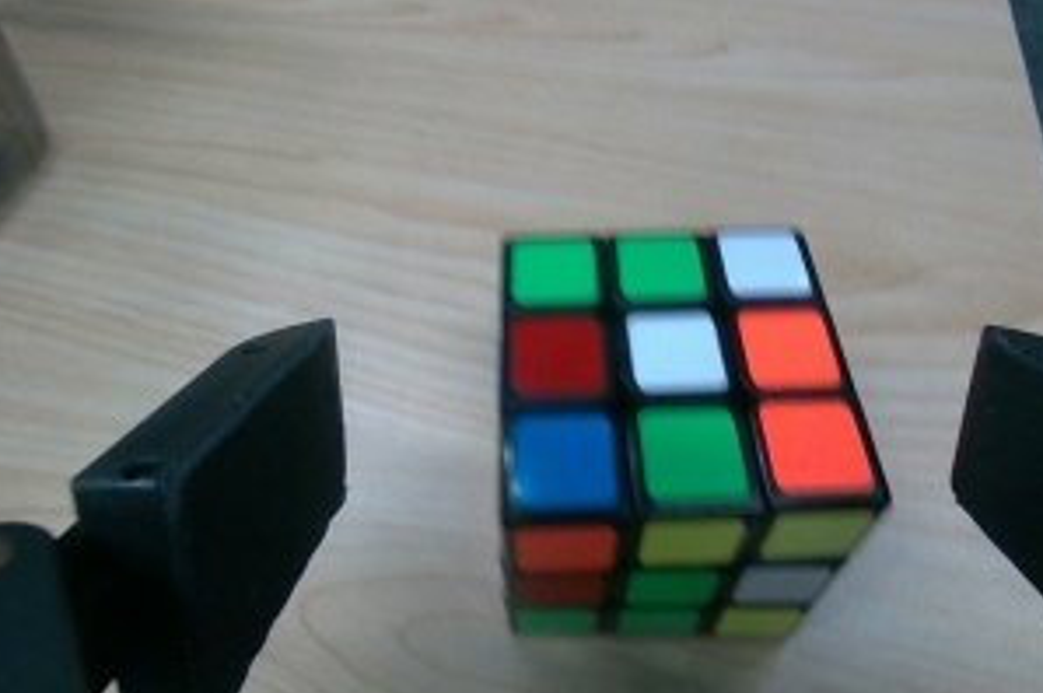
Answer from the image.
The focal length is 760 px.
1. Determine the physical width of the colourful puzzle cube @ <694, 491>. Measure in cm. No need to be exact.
5 cm
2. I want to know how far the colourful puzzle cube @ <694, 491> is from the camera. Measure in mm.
107 mm
